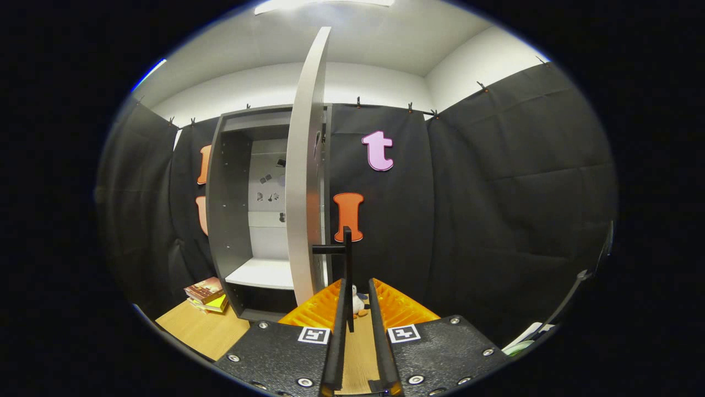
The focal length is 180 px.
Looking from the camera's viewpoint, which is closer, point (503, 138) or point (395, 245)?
point (503, 138)

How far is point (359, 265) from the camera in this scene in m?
1.035

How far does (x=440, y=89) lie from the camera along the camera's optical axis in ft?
4.152

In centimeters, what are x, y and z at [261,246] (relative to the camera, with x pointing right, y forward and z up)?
(-43.5, 72.0, -21.4)

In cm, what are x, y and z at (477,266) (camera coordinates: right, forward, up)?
(60.9, 72.2, -35.5)

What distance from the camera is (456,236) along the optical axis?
0.904m

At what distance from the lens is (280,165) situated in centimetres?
76.4

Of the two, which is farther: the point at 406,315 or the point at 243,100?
the point at 243,100

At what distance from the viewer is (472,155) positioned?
786 mm

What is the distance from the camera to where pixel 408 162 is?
104.5 centimetres

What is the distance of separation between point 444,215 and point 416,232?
0.690 ft

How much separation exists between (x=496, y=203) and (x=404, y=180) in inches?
21.89

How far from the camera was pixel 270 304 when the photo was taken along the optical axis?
1.917 feet

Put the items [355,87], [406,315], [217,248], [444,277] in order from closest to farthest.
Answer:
1. [406,315]
2. [217,248]
3. [444,277]
4. [355,87]

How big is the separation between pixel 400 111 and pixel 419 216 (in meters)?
0.816

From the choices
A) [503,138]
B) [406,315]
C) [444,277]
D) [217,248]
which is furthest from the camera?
[444,277]

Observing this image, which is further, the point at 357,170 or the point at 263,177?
the point at 357,170

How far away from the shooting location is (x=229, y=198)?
54.0cm

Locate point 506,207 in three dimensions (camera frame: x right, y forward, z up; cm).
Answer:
(66.1, 59.6, -1.0)

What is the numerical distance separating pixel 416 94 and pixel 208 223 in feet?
6.387

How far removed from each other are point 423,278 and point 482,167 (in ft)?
2.808

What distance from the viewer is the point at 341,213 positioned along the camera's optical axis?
1015 mm

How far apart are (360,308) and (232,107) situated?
1.778 m
